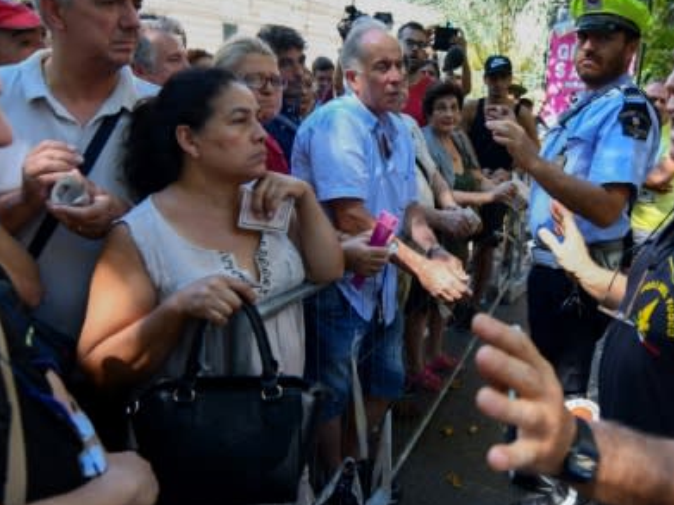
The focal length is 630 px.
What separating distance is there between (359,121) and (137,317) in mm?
1455

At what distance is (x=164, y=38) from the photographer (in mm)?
3740

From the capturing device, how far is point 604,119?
2.59 metres

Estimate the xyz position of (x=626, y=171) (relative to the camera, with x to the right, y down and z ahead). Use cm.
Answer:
(121, -34, 249)

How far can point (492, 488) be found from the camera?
3.41 metres

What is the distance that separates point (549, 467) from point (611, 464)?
0.36 ft

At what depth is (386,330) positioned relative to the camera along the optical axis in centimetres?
320

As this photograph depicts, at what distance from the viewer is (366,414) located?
3.17m

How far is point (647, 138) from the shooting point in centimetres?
252

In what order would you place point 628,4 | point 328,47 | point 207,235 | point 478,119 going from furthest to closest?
1. point 328,47
2. point 478,119
3. point 628,4
4. point 207,235

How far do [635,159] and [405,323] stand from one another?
2.05 meters

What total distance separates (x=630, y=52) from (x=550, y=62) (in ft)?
21.2

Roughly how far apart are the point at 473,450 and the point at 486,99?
3535 millimetres

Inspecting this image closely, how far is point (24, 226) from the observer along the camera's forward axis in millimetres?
2116

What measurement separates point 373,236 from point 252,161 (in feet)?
2.38

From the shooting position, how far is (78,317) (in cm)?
217

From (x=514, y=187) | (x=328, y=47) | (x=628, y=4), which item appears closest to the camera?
(x=628, y=4)

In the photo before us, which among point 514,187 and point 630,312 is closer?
point 630,312

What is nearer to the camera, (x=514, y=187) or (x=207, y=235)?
(x=207, y=235)

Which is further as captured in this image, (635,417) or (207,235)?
(207,235)

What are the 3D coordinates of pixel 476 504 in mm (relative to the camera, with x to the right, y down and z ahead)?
(736, 1298, 3294)

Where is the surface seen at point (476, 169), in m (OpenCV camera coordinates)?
(1.18, -0.70, 5.17)

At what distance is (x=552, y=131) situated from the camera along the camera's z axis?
3104mm
